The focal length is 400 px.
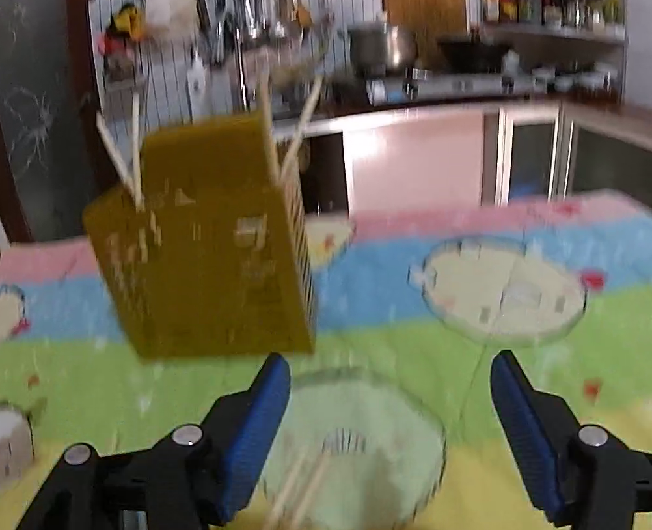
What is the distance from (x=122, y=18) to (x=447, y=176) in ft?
4.238

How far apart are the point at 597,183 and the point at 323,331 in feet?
4.685

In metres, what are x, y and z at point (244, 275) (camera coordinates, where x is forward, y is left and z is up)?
(0.262, 0.054, -0.007)

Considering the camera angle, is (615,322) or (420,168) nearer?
(615,322)

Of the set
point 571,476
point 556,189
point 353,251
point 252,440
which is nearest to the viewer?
point 571,476

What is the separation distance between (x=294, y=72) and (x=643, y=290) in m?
1.482

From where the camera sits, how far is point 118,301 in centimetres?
27.8

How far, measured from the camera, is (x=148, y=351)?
299 millimetres

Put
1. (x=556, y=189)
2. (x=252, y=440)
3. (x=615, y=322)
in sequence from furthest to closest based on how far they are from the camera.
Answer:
1. (x=556, y=189)
2. (x=615, y=322)
3. (x=252, y=440)

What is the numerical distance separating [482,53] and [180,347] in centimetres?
145.7

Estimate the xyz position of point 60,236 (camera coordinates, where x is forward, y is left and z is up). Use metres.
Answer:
(1.513, 1.203, 0.114)

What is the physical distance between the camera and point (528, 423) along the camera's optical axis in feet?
0.253

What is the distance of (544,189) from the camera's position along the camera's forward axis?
1458 mm

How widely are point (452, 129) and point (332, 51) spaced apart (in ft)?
2.019

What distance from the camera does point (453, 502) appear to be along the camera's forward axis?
0.175 meters

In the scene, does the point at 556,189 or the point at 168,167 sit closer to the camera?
the point at 168,167

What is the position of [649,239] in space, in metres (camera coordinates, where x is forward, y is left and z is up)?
(0.322, -0.338, 0.024)

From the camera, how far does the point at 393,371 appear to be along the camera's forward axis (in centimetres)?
26.4

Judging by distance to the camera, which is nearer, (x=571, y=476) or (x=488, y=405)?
(x=571, y=476)

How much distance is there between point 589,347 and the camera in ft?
0.775

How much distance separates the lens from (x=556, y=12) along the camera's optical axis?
1360 mm

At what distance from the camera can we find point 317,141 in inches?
46.69

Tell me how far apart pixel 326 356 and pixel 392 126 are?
41.56 inches
